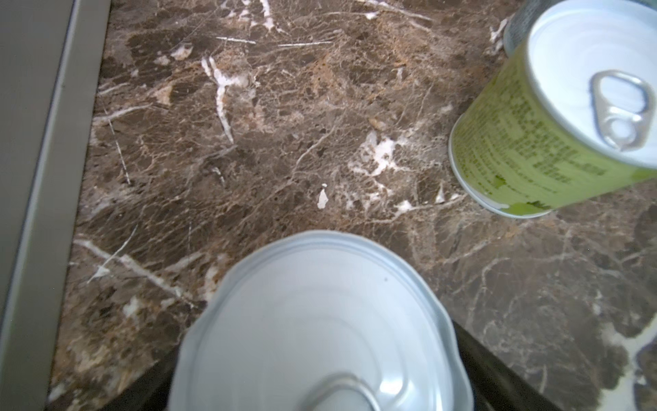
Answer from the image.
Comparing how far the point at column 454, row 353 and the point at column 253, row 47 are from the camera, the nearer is the point at column 454, row 353.
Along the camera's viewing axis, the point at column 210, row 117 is 15 centimeters out.
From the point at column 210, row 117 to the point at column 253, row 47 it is 6 centimeters.
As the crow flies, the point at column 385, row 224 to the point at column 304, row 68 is 12 centimeters.
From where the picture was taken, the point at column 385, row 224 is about 13 centimeters away.
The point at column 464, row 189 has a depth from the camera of 14 centimeters.
